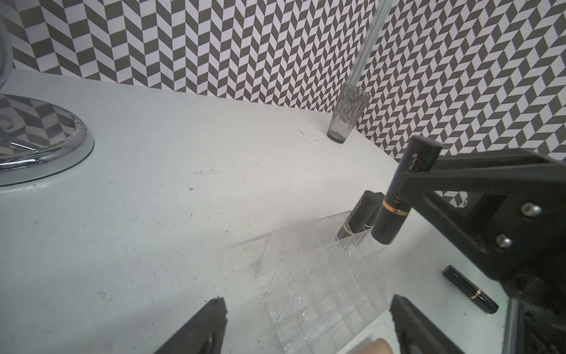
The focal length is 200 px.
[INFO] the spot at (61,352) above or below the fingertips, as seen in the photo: below
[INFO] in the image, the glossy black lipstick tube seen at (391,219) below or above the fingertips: above
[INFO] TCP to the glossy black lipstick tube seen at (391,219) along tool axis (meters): 0.07
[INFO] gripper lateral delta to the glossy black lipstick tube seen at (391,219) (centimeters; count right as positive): 7
